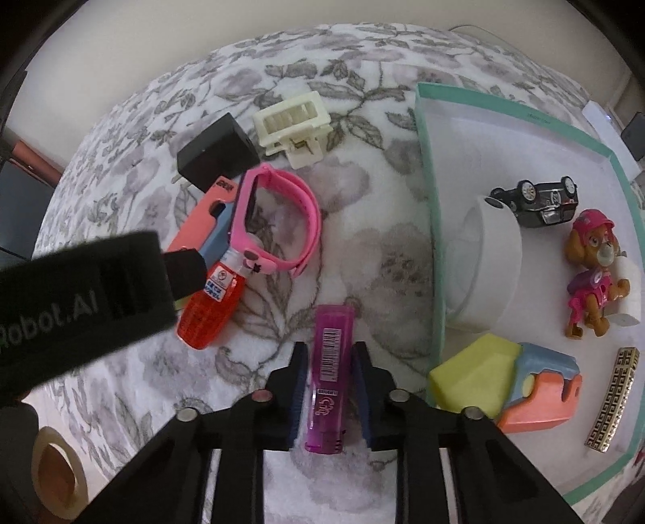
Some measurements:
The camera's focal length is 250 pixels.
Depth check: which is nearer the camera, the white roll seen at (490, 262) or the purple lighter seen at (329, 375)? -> the white roll
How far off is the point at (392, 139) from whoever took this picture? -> approximately 15.2 centimeters
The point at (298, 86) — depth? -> approximately 18.3 centimeters
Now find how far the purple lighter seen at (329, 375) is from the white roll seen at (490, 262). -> approximately 8.8 centimeters
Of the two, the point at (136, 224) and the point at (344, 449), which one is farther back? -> the point at (136, 224)
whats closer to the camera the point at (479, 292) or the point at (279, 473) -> the point at (479, 292)
